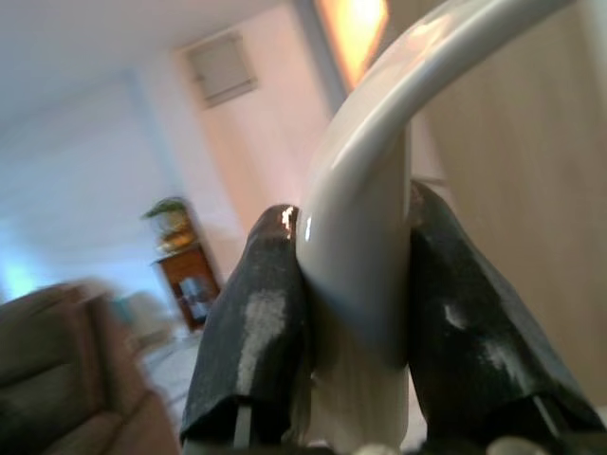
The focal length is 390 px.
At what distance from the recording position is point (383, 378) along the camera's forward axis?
7.5 cm

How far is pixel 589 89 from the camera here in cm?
90.1

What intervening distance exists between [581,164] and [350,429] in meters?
1.098

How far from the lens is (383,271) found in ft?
0.206

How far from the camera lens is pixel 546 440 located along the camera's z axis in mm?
84

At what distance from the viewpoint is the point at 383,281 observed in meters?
0.064

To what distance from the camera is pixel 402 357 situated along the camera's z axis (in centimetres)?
7.4

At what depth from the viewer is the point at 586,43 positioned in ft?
2.940

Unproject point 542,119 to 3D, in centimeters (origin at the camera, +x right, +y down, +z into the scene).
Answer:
(57.8, -25.0, 92.7)

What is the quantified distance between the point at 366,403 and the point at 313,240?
3.8cm

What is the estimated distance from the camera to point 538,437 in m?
0.084

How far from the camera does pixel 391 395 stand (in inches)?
3.08

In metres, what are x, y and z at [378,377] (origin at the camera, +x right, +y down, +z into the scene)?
(0.014, 0.030, 0.074)

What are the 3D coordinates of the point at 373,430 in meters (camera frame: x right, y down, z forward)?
(0.014, 0.044, 0.079)
